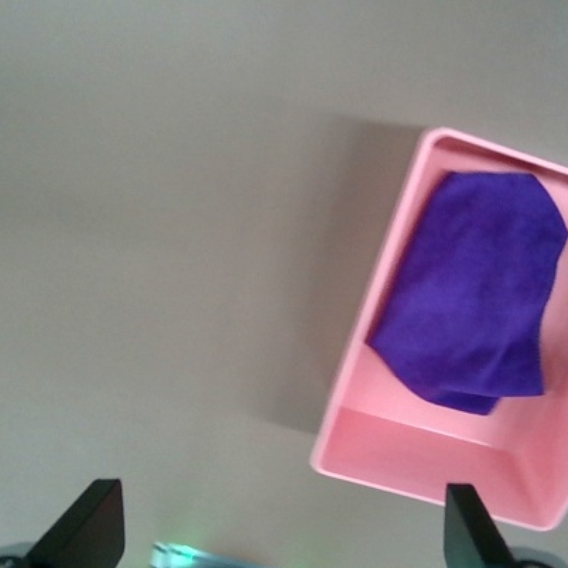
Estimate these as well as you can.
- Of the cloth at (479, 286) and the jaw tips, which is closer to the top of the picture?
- The cloth at (479, 286) is nearer the top of the picture than the jaw tips.
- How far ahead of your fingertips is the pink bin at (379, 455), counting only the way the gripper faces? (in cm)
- Roughly 37 centimeters ahead of the tips.
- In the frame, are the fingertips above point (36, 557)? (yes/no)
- Yes.
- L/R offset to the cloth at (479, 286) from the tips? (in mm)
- 157 millimeters to the right, roughly.
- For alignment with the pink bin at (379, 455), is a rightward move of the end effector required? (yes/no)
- Yes.
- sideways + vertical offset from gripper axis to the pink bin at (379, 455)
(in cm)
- Move 7 centimeters to the right and 14 centimeters down.
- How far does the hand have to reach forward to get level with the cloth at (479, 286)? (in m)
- That'd be 0.35 meters.
